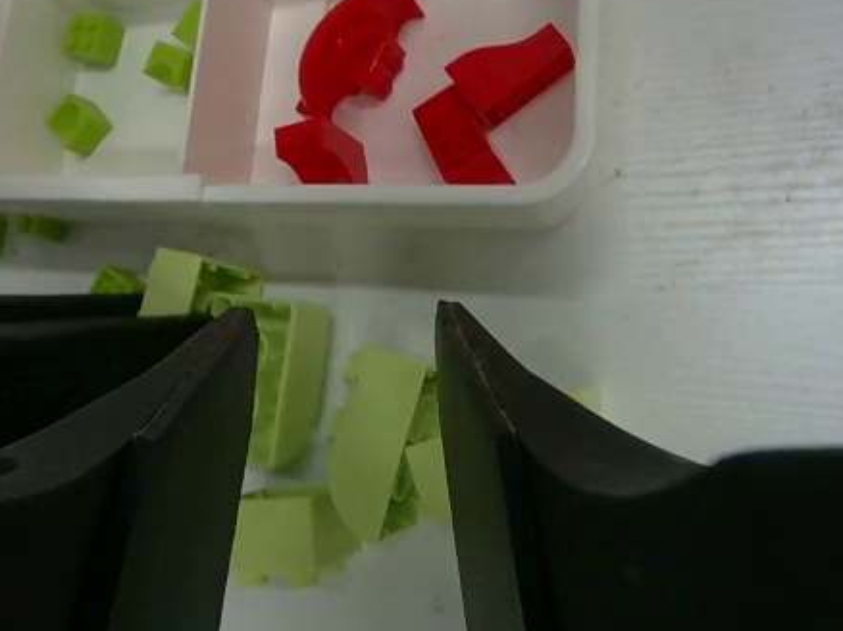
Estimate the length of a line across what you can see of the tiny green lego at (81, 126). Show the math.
Actual size ≈ 1.9 cm
Opposite edges: (60, 105), (98, 143)
Apparent size = √((98 − 60)² + (143 − 105)²) = 54 px
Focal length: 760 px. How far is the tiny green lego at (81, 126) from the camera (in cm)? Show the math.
Distance from the camera = focal length × actual size ÷ apparent size = 760 × 1.9 ÷ 54 = 26.7 cm
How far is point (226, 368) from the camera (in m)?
0.115
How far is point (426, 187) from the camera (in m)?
0.171
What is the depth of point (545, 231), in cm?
22.0
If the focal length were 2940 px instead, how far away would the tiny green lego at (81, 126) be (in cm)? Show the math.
Distance from the camera = focal length × actual size ÷ apparent size = 2940 × 1.9 ÷ 54 = 103.4 cm
